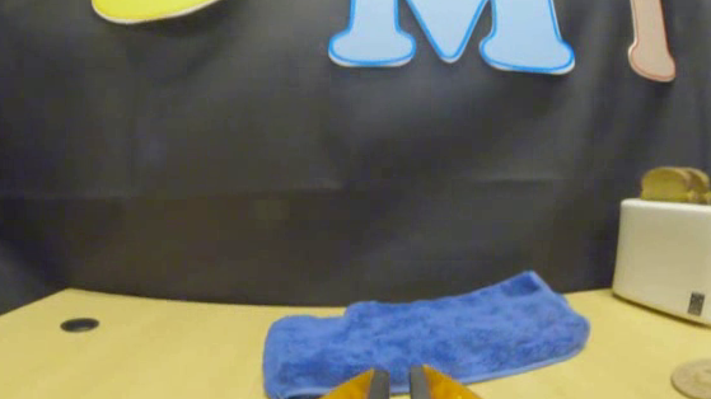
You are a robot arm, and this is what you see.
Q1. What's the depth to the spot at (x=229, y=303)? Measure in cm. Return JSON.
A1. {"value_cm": 59.4}

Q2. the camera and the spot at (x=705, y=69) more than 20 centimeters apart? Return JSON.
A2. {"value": true}

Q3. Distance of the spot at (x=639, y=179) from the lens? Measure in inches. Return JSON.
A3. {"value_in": 21.9}

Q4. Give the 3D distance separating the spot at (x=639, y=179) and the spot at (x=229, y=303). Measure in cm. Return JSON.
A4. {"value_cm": 71.3}

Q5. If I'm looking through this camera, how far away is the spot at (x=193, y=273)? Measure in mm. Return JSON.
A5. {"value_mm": 583}

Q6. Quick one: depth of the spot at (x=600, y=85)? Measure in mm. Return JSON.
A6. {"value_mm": 542}

